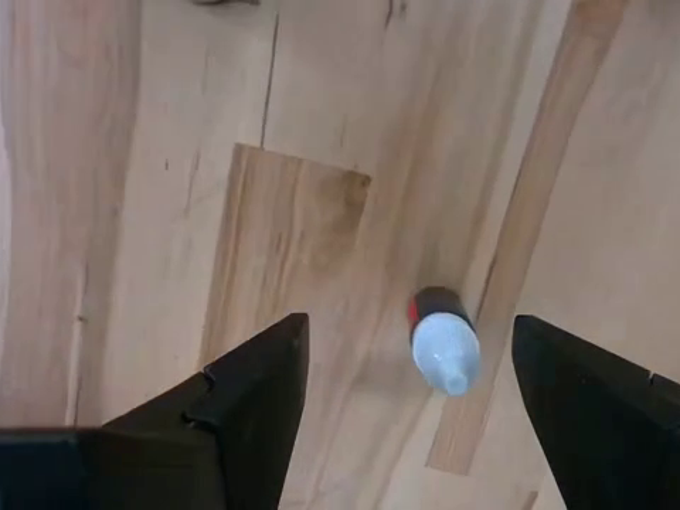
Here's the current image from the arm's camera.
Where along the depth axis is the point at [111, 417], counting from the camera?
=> 170 millimeters.
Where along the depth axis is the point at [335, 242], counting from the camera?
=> 149 millimeters.
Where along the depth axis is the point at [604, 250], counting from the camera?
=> 143 millimeters.
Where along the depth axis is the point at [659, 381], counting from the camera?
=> 67 millimeters.
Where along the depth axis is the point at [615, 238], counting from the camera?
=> 142 millimeters.
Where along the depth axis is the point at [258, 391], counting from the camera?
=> 72 millimeters.
